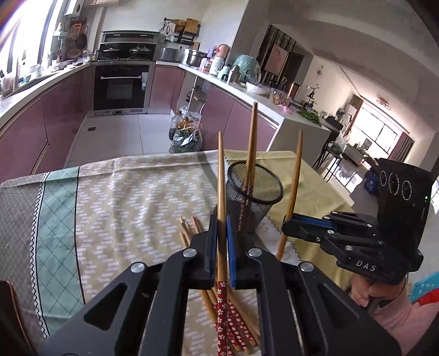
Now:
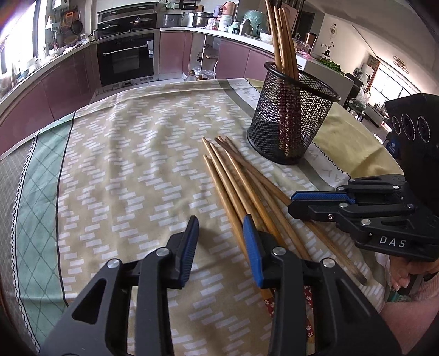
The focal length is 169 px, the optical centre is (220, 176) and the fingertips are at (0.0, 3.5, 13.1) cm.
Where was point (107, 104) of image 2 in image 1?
[106, 168]
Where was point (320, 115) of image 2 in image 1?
[263, 212]
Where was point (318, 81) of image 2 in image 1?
[272, 177]
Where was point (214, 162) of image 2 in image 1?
[187, 237]
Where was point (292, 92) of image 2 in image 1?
[242, 200]
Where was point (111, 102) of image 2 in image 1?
[110, 168]
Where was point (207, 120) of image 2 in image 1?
[184, 199]
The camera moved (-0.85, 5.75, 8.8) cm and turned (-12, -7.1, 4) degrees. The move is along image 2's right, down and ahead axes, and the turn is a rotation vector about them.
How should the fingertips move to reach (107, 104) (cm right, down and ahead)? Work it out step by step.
Same point in image 1: (106, 168)
Lens distortion: too large to triangulate
Estimated depth ~ 21.1 cm
Right of the camera ~ -18.6 cm
Down from the camera ~ -11.9 cm
Offset = (right, down, depth) - fingertips = (-18.6, -11.9, 21.1) - (0.0, 3.5, 13.1) = (-18.6, -15.4, 8.0) cm
Would closing now pinch that exact spot? no
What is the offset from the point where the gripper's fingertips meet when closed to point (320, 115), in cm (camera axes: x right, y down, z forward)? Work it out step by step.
Same point in image 1: (263, 212)
Lens distortion: too large to triangulate
Estimated depth ~ 14.0 cm
Right of the camera ~ 9.9 cm
Down from the camera ~ -6.2 cm
Offset = (right, down, depth) - fingertips = (9.9, -6.2, 14.0) - (0.0, 3.5, 13.1) = (9.9, -9.7, 0.9) cm
Would closing now pinch that exact spot? no
